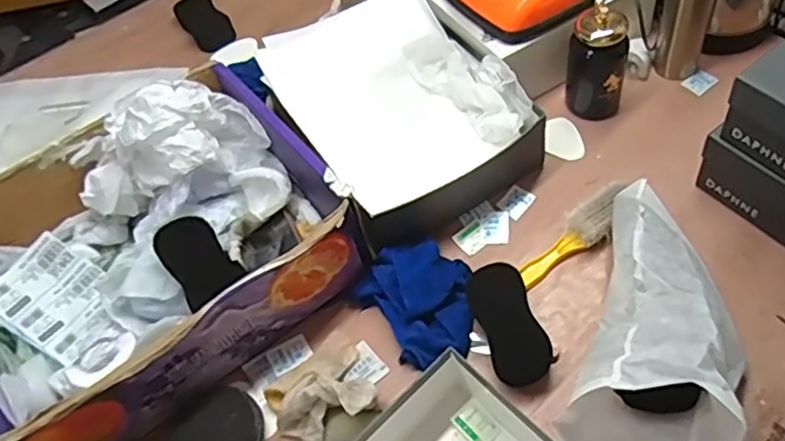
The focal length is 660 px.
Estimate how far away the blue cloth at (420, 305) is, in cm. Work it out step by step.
Endpoints: (423, 241), (423, 370)
Actual span ≈ 14.6 cm
Span in the image = 370 - 241 = 129 px
Depth = focal length × actual span / span in the image = 660 × 14.6 / 129 = 74.7 cm
